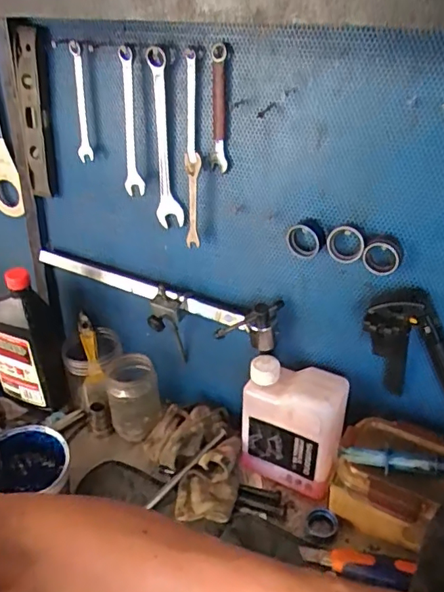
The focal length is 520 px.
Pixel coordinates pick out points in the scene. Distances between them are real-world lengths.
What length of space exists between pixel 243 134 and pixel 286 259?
0.153 metres

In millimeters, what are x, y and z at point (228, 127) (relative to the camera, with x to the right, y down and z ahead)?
(7, -190, 588)

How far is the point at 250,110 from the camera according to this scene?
571 millimetres

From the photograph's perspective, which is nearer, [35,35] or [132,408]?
[35,35]

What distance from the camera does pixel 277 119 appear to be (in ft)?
1.854

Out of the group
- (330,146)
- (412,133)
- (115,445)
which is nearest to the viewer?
(412,133)

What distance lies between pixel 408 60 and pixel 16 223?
24.34 inches

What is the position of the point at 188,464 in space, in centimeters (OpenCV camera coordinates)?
(-4.5, 22.7, 71.0)

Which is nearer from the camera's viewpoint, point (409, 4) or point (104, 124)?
point (409, 4)

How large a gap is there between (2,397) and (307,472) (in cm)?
48.3

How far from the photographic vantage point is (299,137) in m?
0.565

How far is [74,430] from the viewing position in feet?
2.671

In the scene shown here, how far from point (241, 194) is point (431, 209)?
0.214 m

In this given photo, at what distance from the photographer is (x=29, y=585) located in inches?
13.95

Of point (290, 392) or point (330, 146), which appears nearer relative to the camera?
point (330, 146)

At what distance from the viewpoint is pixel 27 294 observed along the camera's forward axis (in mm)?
711

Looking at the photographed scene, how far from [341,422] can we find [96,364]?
368 mm

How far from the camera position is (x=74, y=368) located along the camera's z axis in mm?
778

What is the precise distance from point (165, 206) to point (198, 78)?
160mm

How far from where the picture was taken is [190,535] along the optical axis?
0.385 m

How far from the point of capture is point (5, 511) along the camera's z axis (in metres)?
0.347

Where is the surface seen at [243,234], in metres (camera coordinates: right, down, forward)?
(0.026, -0.076, 0.638)

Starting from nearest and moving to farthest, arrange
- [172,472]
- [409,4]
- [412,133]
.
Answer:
1. [409,4]
2. [412,133]
3. [172,472]
